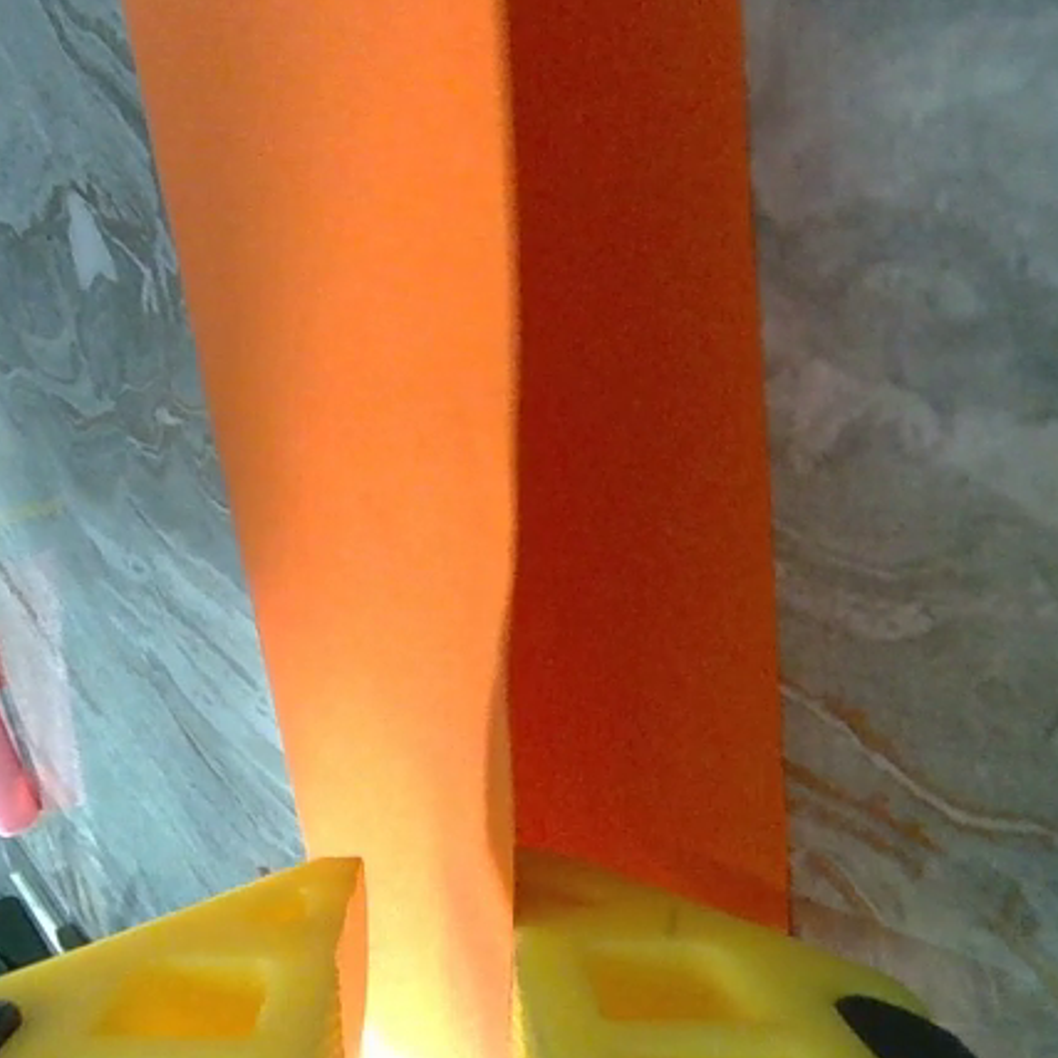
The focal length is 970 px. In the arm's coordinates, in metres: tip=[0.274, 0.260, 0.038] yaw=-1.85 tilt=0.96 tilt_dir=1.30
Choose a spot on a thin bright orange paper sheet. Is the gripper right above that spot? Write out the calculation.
Thin bright orange paper sheet: pixel (449, 157)
Spot straight below the gripper: (583, 809)
Gap right in the image ≈ -0.021 m
Gap up in the image ≈ 0.065 m
Image right, in the arm's axes = (cos(yaw), sin(yaw)) = (cos(-1.85), sin(-1.85)) = (-0.276, -0.961)
Image up, in the arm's axes = (-sin(yaw), cos(yaw)) = (0.961, -0.276)
Move = gap right × image right + gap up × image up = -0.021 × (-0.276, -0.961) + 0.065 × (0.961, -0.276) = (0.068, 0.002) m
Target = tip + move = (0.274, 0.260) + (0.068, 0.002) = (0.342, 0.262) m
Distance to move = √(0.068² + 0.002²) = 0.068 m
Lined up (within 0.02 m)? 0.068 ≥ 0.02, so no
